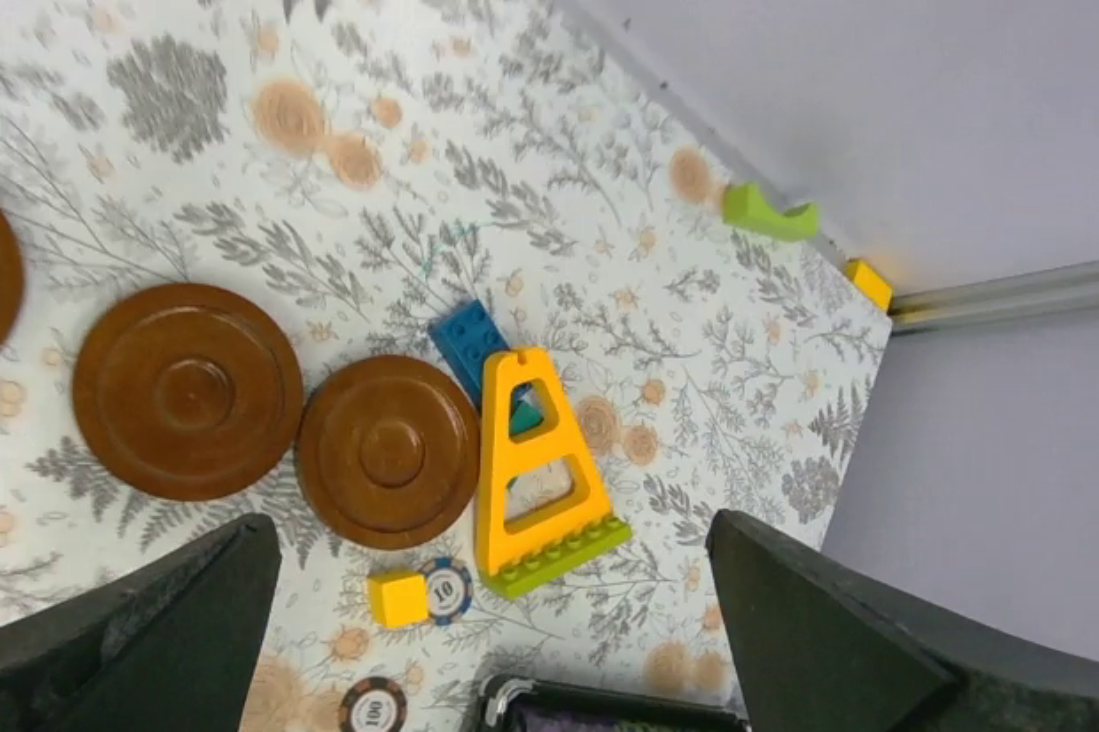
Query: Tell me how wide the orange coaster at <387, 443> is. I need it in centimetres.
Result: It measures about 10.5 cm.
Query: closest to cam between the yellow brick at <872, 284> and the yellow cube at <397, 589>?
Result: The yellow cube, I think.
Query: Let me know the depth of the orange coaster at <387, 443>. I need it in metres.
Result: I'd say 0.435 m.
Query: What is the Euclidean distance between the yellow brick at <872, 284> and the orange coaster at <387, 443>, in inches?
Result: That's roughly 18.7 in.
